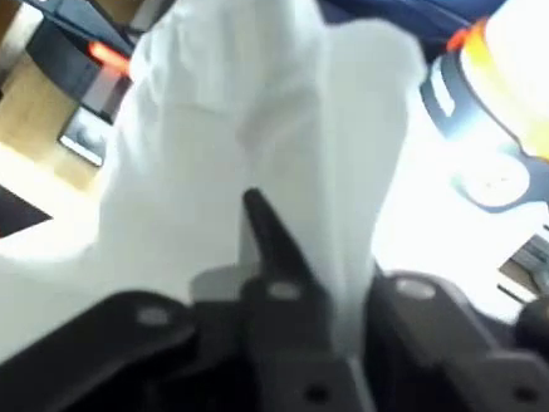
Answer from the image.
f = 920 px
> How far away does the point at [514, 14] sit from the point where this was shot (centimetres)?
~59.9 cm.
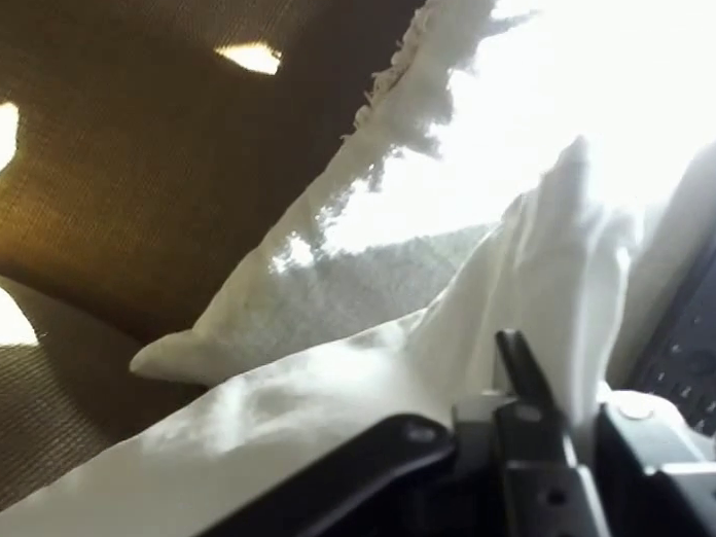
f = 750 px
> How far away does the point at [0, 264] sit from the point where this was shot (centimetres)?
~64.6 cm.
